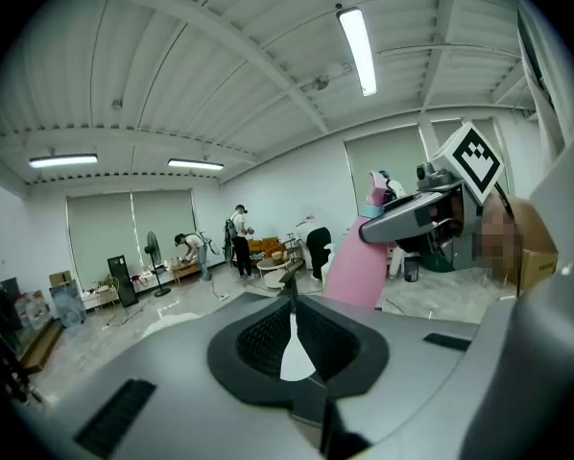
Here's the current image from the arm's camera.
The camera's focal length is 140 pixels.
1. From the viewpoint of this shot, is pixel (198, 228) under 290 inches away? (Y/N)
Y
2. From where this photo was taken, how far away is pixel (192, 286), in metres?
2.890 metres
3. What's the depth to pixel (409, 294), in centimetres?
145.4 centimetres
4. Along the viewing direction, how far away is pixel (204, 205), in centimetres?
419.9 centimetres
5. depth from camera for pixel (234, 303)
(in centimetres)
79.5 centimetres
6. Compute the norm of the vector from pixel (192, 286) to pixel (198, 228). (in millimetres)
1830 millimetres
